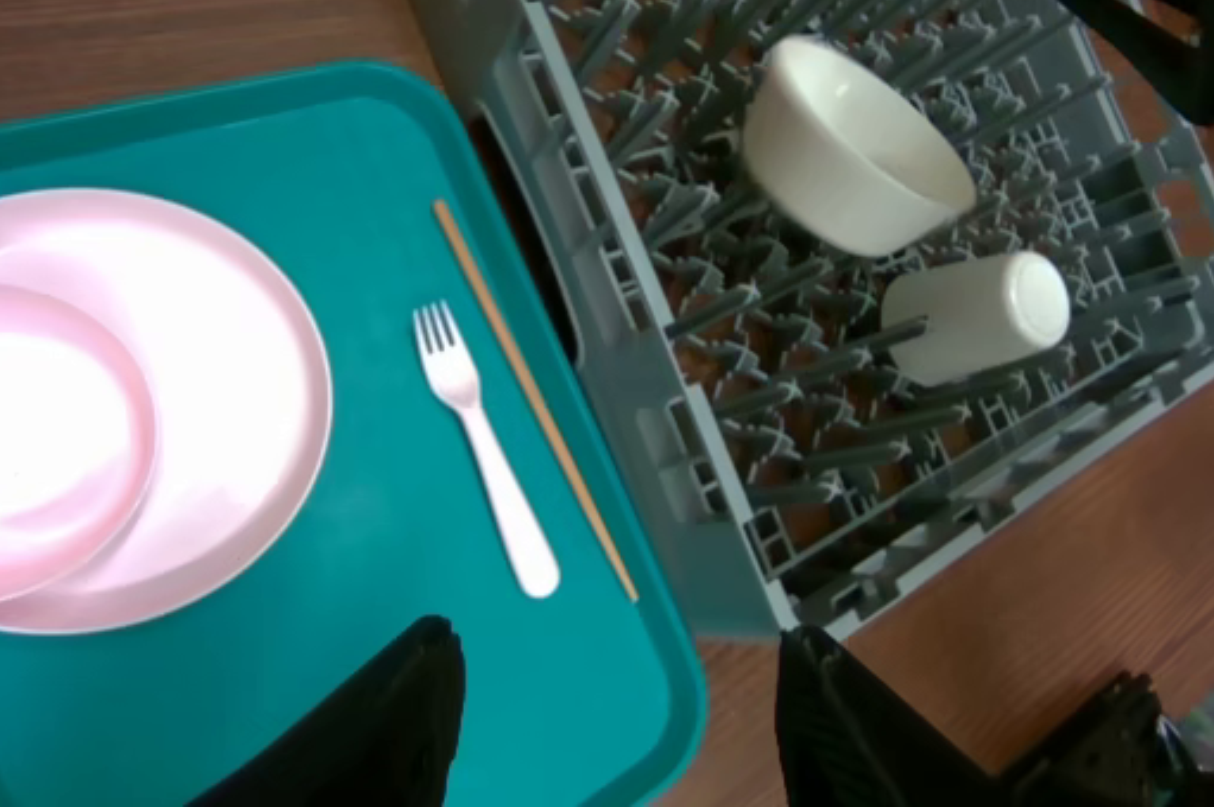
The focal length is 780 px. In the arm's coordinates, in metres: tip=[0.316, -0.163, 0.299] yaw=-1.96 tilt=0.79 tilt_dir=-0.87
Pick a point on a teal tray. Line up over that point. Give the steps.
Teal tray: pixel (110, 720)
Going straight down, the gripper lands at: (349, 580)
Offset right in the picture ~ -0.090 m
Offset up in the picture ~ -0.056 m
Picture right, in the arm's axes = (cos(yaw), sin(yaw)) = (cos(-1.96), sin(-1.96)) = (-0.379, -0.925)
Picture up, in the arm's axes = (-sin(yaw), cos(yaw)) = (0.925, -0.379)
Move = offset right * picture right + offset up * picture up = -0.090 * (-0.379, -0.925) + (-0.056) * (0.925, -0.379) = (-0.018, 0.104) m
Target = tip + move = (0.316, -0.163) + (-0.018, 0.104) = (0.298, -0.059) m
Length of the move = sqrt((-0.018)**2 + 0.104**2) = 0.106 m
Already lined up (within 0.02 m)? 0.106 >= 0.02, so no
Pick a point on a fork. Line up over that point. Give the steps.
Fork: pixel (443, 345)
Going straight down, the gripper lands at: (349, 580)
Offset right in the picture ~ 0.036 m
Offset up in the picture ~ 0.118 m
Picture right, in the arm's axes = (cos(yaw), sin(yaw)) = (cos(-1.96), sin(-1.96)) = (-0.379, -0.925)
Picture up, in the arm's axes = (-sin(yaw), cos(yaw)) = (0.925, -0.379)
Move = offset right * picture right + offset up * picture up = 0.036 * (-0.379, -0.925) + 0.118 * (0.925, -0.379) = (0.096, -0.078) m
Target = tip + move = (0.316, -0.163) + (0.096, -0.078) = (0.412, -0.241) m
Length of the move = sqrt(0.096**2 + (-0.078)**2) = 0.124 m
Already lined up (within 0.02 m)? 0.124 >= 0.02, so no
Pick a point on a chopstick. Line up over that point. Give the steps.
Chopstick: pixel (443, 210)
Going straight down, the gripper lands at: (349, 580)
Offset right in the picture ~ 0.032 m
Offset up in the picture ~ 0.194 m
Picture right, in the arm's axes = (cos(yaw), sin(yaw)) = (cos(-1.96), sin(-1.96)) = (-0.379, -0.925)
Picture up, in the arm's axes = (-sin(yaw), cos(yaw)) = (0.925, -0.379)
Move = offset right * picture right + offset up * picture up = 0.032 * (-0.379, -0.925) + 0.194 * (0.925, -0.379) = (0.167, -0.103) m
Target = tip + move = (0.316, -0.163) + (0.167, -0.103) = (0.483, -0.266) m
Length of the move = sqrt(0.167**2 + (-0.103)**2) = 0.196 m
Already lined up (within 0.02 m)? 0.196 >= 0.02, so no
